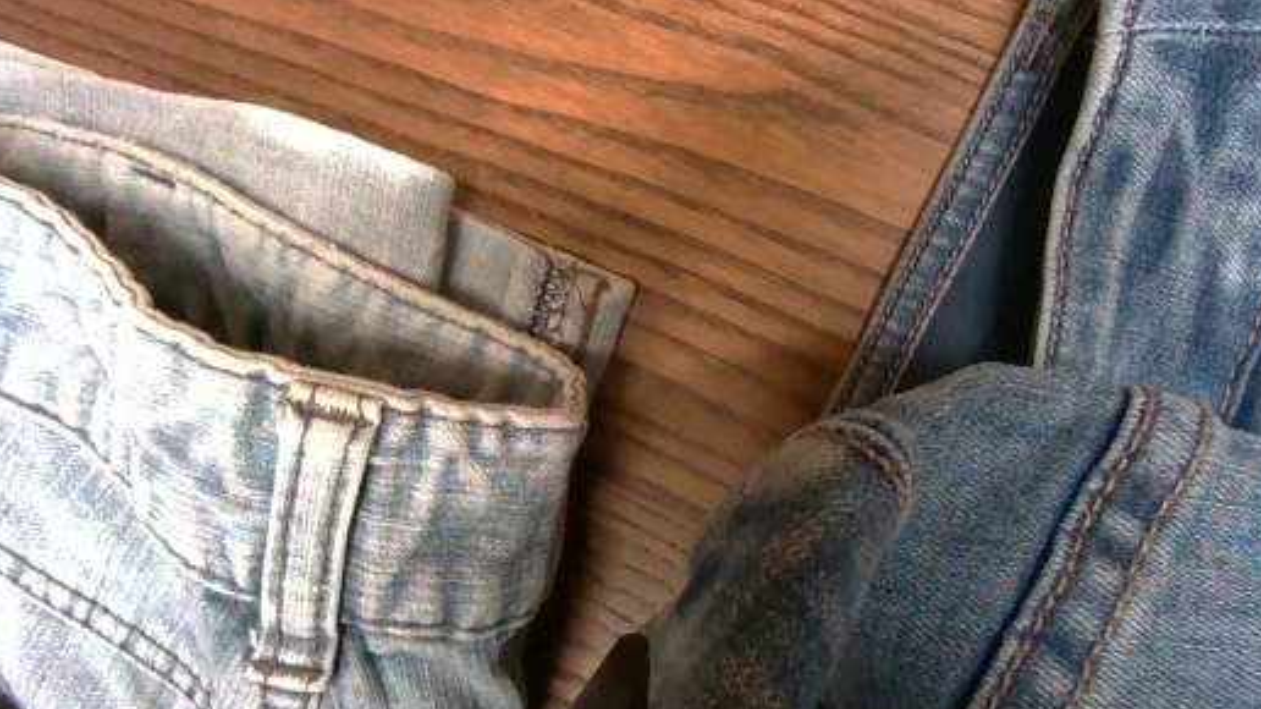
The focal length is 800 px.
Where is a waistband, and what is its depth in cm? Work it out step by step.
Pixel: (50, 341)
Edges: (151, 533), (301, 231)
Size in the image = √((301 - 151)² + (533 - 231)²) = 337 px
True size ≈ 5.8 cm
Depth = focal length × true size / size in the image = 800 × 5.8 / 337 = 13.8 cm
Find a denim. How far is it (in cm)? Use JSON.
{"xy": [250, 446], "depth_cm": 11.3}
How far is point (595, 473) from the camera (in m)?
0.165
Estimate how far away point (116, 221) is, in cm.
15.7
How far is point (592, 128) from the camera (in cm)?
16.0
